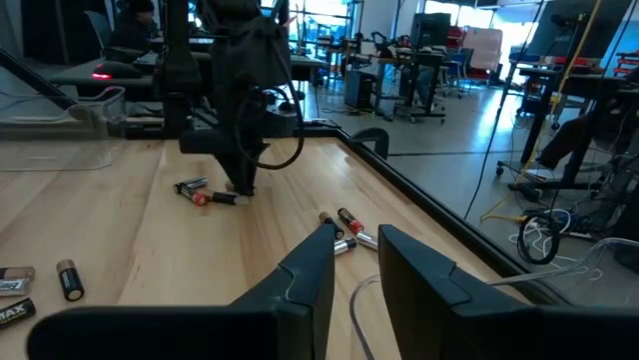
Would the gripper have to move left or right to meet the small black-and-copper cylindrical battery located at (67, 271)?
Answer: left
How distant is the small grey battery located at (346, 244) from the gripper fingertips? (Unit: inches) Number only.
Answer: 10.8
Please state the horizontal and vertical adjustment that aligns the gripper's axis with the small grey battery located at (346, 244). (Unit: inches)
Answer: right by 0.7 / down by 5.7
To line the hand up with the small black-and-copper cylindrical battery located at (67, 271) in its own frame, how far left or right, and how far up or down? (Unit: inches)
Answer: left by 9.5 / down by 4.8
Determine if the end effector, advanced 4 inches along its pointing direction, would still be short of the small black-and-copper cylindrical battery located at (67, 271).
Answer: yes
